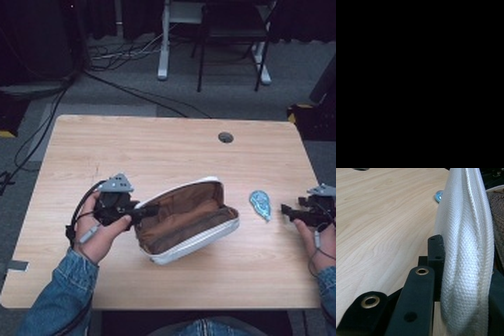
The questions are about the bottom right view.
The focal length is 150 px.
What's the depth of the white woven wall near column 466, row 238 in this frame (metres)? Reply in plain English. From where the picture was taken, the white woven wall near column 466, row 238 is about 0.080 metres away.
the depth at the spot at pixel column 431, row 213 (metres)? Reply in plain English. The z-distance from the camera to the spot at pixel column 431, row 213 is 0.355 metres.
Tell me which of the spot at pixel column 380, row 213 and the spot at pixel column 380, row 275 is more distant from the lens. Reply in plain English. Comparing how far the spot at pixel column 380, row 213 and the spot at pixel column 380, row 275 are from the camera, the farther is the spot at pixel column 380, row 213.
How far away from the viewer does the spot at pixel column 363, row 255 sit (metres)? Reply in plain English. From where the picture was taken, the spot at pixel column 363, row 255 is about 0.252 metres away.
